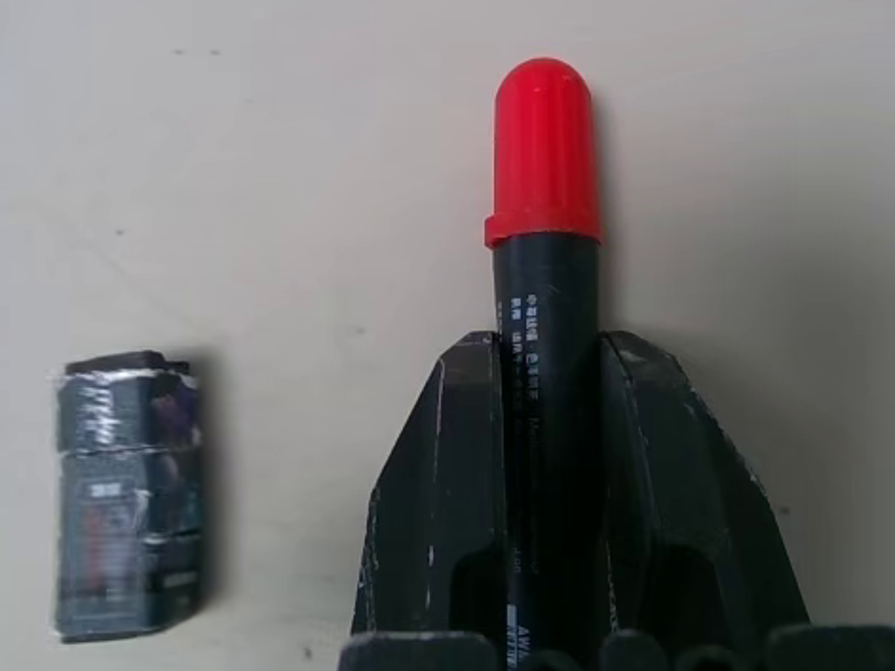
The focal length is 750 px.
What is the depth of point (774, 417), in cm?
12.6
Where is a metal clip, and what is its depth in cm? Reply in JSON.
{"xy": [128, 497], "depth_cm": 11.3}
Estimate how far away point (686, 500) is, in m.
0.083
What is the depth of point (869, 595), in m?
0.119
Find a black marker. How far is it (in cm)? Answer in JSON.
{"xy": [538, 333], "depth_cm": 11.5}
